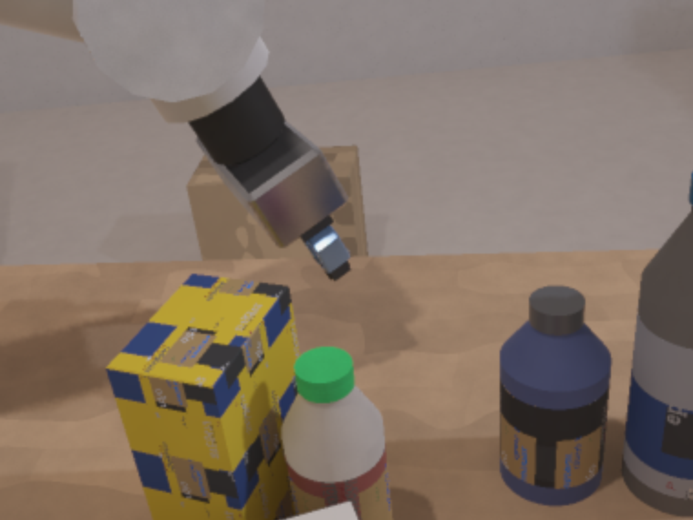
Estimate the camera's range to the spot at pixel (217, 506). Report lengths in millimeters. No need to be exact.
461
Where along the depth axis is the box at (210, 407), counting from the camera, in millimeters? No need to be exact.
421
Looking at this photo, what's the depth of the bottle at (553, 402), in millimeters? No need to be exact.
487
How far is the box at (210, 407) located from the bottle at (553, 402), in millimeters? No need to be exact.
191
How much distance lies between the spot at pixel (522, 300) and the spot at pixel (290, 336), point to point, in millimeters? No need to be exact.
283
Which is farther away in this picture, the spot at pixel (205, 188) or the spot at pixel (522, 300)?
spot at pixel (205, 188)
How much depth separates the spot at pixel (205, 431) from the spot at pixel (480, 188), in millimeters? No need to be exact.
2437
